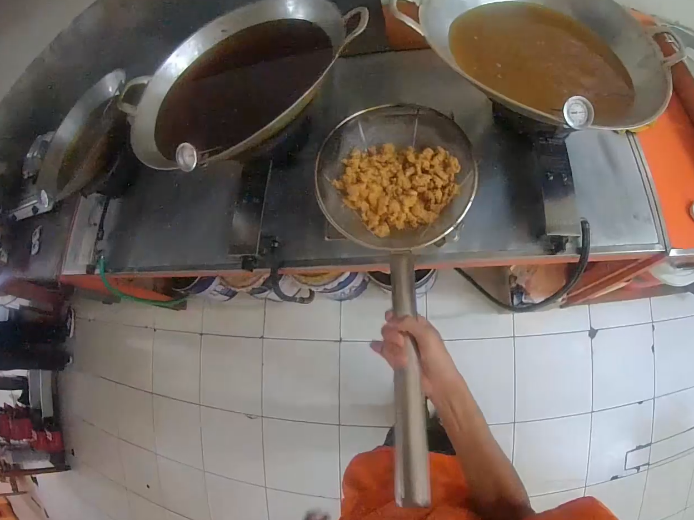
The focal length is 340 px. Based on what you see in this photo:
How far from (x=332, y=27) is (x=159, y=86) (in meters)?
0.477

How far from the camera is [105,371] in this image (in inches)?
69.76

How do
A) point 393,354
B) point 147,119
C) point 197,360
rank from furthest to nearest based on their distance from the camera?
1. point 197,360
2. point 147,119
3. point 393,354

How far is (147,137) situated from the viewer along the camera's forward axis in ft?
2.277

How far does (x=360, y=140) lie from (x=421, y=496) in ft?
1.985

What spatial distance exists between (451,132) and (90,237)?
1100mm

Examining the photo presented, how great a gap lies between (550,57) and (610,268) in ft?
2.163

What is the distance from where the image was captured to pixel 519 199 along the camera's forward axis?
26.84 inches

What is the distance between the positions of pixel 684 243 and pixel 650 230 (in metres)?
0.119

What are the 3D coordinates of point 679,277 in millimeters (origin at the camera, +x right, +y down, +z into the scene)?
(1164, 62, 773)

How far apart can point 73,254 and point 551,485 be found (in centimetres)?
221.6

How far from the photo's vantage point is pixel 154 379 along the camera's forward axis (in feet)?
5.576

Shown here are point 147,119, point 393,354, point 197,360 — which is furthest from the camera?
point 197,360

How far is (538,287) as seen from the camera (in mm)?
1163

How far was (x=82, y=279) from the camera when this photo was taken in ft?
5.825

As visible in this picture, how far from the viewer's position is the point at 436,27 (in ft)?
1.808

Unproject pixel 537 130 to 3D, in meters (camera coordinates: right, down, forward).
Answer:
(0.442, -0.311, 0.672)

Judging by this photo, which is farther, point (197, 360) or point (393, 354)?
point (197, 360)

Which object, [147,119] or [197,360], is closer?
[147,119]

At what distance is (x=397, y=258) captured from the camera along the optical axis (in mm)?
539

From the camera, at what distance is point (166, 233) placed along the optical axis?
910 millimetres

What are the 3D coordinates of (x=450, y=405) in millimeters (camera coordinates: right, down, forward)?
(126, 183, 386)
